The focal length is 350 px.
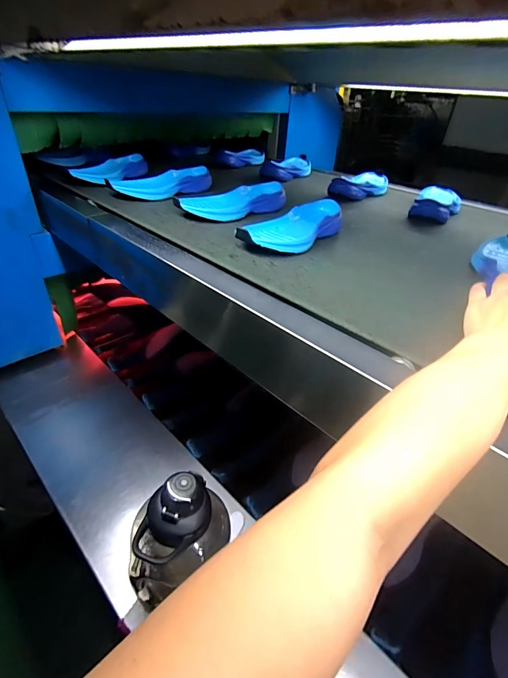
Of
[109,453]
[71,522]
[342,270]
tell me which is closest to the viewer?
[342,270]

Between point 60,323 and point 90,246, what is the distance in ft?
1.155

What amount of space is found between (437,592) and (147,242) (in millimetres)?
708

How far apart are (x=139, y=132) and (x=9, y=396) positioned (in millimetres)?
721

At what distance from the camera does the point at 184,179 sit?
0.765 meters

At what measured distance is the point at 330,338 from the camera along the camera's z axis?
352mm

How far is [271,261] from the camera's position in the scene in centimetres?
50.6

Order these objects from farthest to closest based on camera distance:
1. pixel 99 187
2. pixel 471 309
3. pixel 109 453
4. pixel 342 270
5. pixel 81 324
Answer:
pixel 81 324
pixel 99 187
pixel 109 453
pixel 342 270
pixel 471 309

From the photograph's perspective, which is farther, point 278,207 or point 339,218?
point 278,207

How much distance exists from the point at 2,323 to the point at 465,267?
1.064 meters

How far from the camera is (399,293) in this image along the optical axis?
0.445 meters

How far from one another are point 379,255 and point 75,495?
65.2 cm

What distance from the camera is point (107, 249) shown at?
590 mm

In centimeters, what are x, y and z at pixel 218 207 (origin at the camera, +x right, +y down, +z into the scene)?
(-6.6, -24.2, 64.6)

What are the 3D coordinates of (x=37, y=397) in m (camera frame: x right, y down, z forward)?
(-0.483, 0.131, 0.783)

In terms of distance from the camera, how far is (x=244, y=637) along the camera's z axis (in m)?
0.140

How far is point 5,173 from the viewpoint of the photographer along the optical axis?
1.039 m

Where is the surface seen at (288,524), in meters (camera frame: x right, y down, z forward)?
(0.017, 0.090, 0.171)

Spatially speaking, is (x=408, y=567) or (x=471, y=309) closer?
(x=471, y=309)

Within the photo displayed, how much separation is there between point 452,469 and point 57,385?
85.6 centimetres

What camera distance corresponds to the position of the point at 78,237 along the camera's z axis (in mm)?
683

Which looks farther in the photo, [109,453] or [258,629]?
[109,453]

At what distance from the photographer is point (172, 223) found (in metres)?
0.612
